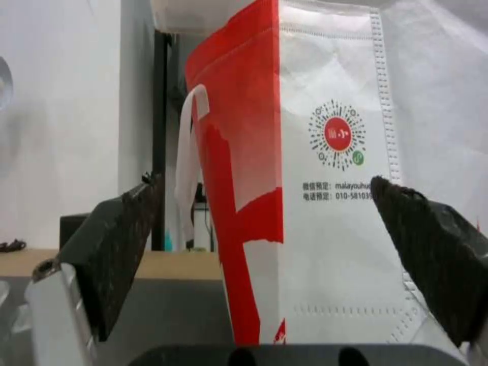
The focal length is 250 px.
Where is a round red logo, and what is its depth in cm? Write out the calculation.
Pixel: (338, 134)
Edge pixels: (325, 137), (351, 130)
Size in pixels = √((351 − 325)² + (137 − 130)²) = 27 px
Real size ≈ 2.2 cm
Distance from the camera = focal length × real size / size in pixels = 250 × 2.2 / 27 = 20.4 cm
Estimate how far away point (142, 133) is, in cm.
102.8
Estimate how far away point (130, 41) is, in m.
0.935
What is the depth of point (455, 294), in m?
0.076
